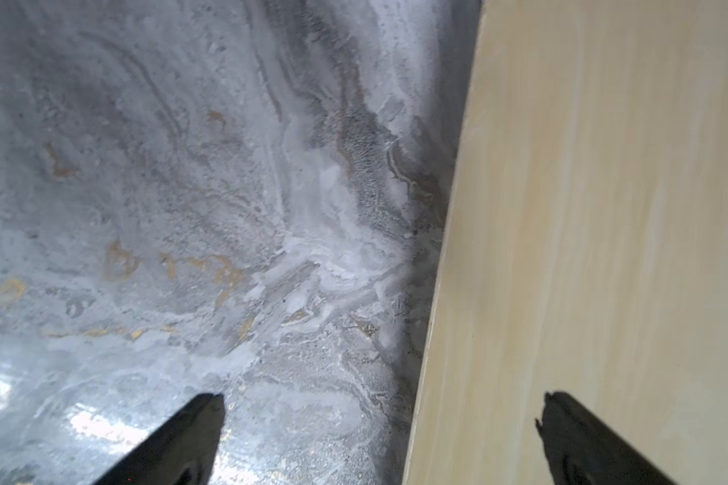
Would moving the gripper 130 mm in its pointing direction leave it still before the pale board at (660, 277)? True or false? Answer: False
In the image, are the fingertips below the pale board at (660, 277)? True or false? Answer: True
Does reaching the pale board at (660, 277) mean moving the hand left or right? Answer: right
